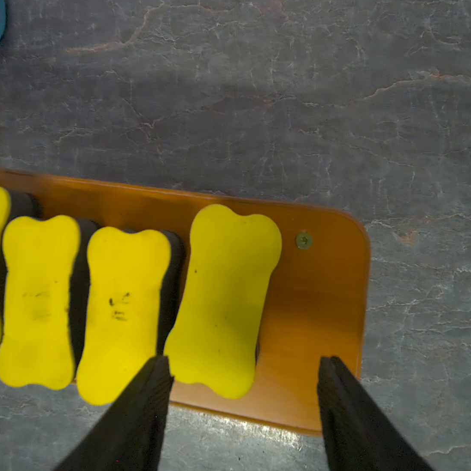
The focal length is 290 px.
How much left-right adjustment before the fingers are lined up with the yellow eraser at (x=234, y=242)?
3mm left.
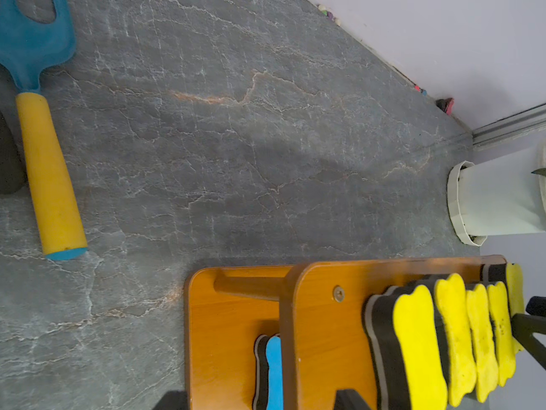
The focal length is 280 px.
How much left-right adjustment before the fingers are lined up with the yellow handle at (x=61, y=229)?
124mm left.
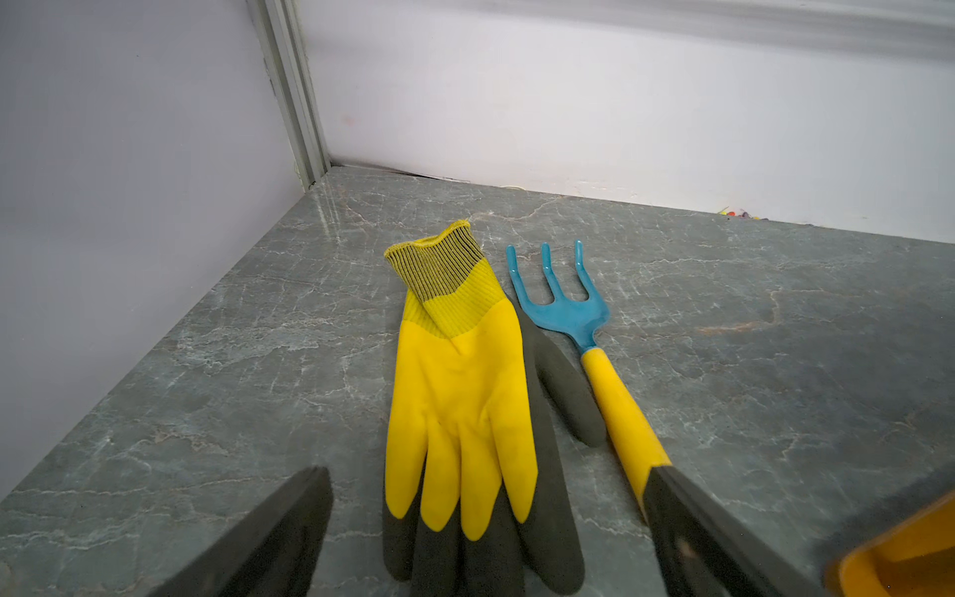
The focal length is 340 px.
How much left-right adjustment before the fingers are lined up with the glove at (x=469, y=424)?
6mm left.
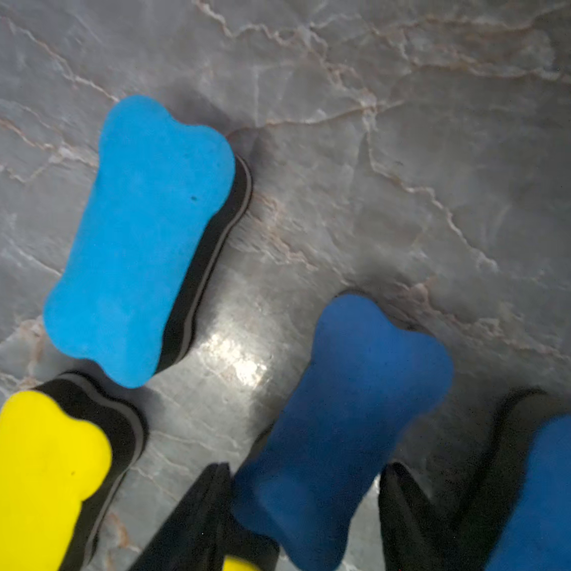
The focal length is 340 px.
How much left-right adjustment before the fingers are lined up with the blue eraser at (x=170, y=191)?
36mm left.
